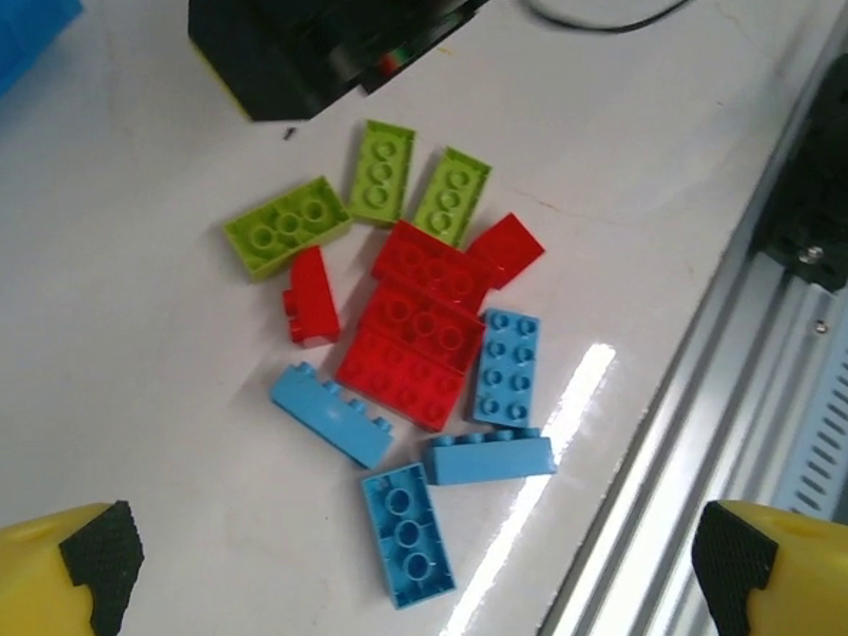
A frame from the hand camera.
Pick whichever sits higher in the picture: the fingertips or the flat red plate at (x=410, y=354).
the flat red plate at (x=410, y=354)

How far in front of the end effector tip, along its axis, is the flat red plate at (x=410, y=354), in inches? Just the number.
8

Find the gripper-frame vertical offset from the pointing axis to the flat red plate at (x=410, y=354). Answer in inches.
down 3

